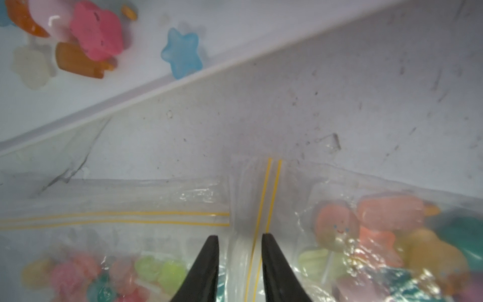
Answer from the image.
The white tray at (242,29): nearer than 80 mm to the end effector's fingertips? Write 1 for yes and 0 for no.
0
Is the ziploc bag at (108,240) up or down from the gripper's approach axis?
down
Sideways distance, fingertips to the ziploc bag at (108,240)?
left 93 mm
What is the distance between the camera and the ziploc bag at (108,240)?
about 120 mm
